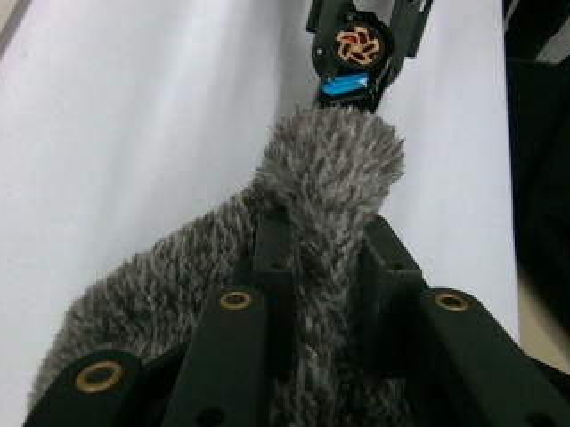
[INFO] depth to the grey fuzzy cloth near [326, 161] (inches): 4
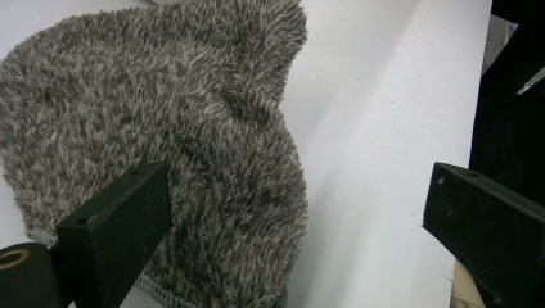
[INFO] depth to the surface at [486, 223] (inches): 3
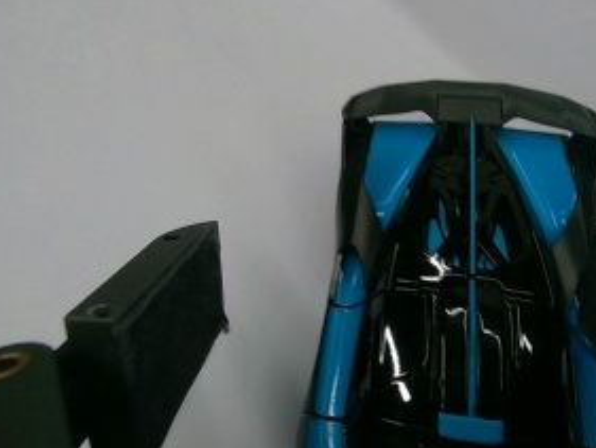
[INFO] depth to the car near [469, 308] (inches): 4
